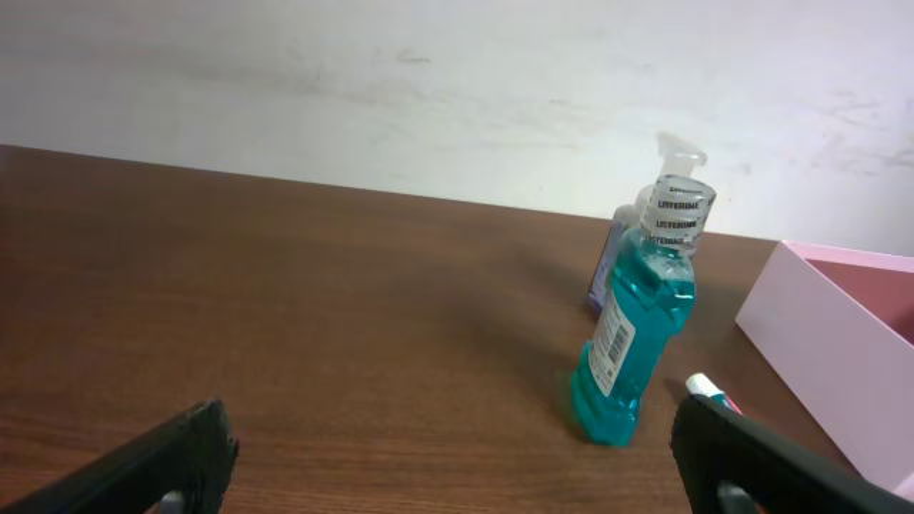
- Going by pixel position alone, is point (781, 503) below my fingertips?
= yes
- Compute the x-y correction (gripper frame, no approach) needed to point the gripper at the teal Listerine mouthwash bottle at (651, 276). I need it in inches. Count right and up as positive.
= [4.3, -2.0]
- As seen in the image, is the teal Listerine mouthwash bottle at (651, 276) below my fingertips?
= no
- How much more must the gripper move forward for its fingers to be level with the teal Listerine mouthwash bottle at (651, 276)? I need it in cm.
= 15.8
